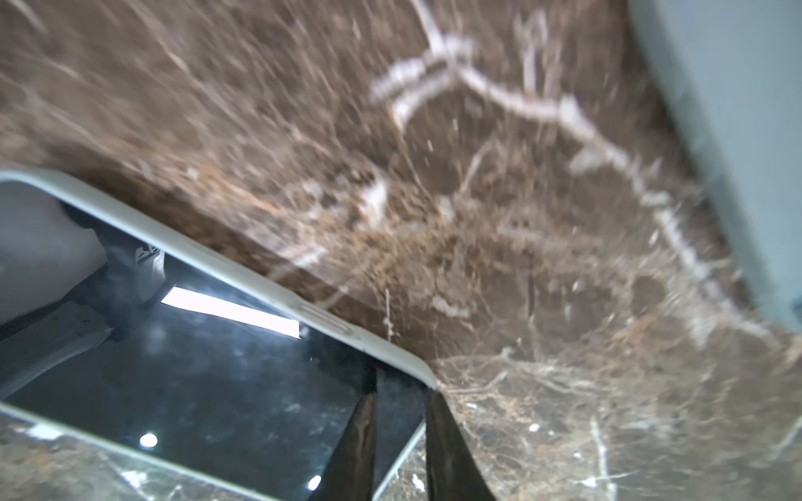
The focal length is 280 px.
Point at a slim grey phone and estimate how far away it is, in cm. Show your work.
Pixel: (160, 350)
Opposite edges: (156, 457), (226, 259)
Size in the image = √((226 - 156)² + (457 - 259)²) = 210 px
Actual size ≈ 7.3 cm
Depth = focal length · actual size / size in the image = 280 · 7.3 / 210 = 9.7 cm
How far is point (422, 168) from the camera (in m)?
0.093
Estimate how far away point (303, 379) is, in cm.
9.9
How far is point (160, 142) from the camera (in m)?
0.085
